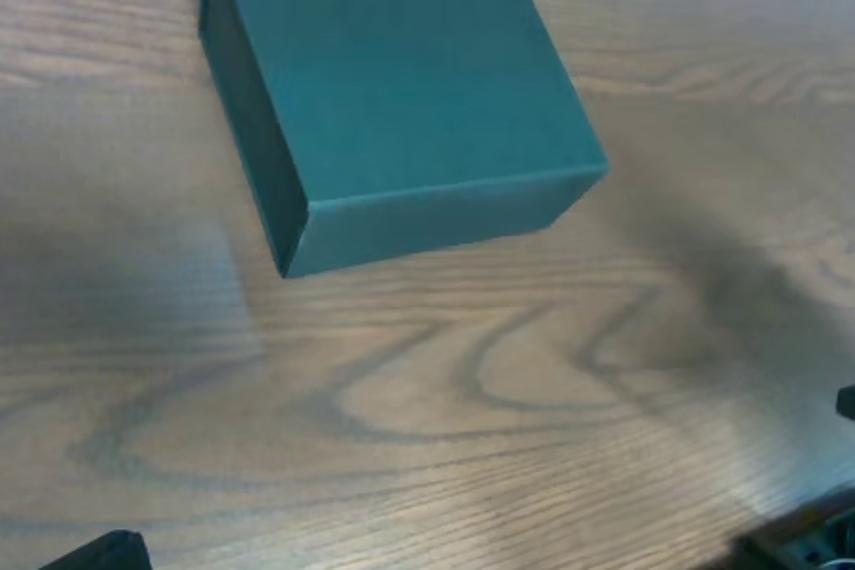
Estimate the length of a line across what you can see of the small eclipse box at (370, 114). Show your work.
Physical size ~ 21.1 cm
Opposite edges: (235, 141), (567, 76)
Size in pixels = sqrt((567 - 235)**2 + (141 - 76)**2) = 338 px
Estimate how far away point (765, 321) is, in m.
0.52
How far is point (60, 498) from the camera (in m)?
0.29
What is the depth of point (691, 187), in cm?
54.4
